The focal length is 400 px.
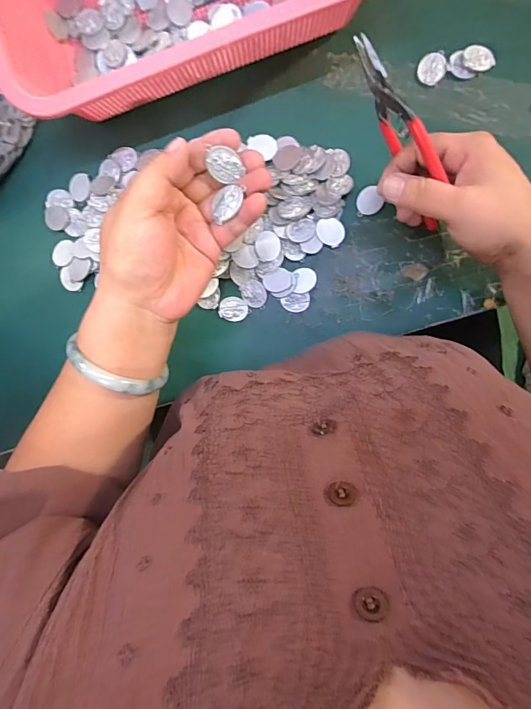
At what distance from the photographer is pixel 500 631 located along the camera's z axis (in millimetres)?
148

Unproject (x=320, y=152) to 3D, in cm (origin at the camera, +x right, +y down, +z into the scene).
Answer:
(4.7, -17.2, 34.2)

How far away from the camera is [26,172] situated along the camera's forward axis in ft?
1.235

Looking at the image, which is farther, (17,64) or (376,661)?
(17,64)

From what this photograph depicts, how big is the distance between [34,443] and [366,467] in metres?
0.223

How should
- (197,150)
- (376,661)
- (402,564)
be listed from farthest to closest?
(197,150), (402,564), (376,661)

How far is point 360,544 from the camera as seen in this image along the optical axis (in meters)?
0.174

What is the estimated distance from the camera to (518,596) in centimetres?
15.5

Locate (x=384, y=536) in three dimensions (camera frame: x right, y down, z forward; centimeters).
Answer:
(5.2, 8.0, 17.5)

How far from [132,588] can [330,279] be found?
0.271 meters

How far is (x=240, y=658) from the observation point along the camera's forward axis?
0.150 meters

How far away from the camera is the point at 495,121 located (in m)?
0.334

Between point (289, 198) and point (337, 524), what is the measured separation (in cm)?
26.4

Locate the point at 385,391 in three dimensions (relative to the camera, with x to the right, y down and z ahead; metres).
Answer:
(0.068, 0.021, 0.226)

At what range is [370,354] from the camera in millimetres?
282

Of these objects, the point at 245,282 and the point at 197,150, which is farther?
the point at 245,282

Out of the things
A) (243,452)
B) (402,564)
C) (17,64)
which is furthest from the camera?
(17,64)

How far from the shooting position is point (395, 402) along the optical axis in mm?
218

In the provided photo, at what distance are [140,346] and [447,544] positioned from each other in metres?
0.200

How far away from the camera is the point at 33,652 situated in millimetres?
168

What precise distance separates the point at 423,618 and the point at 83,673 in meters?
0.136

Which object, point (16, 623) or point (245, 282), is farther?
point (245, 282)

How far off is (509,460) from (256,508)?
11.9cm
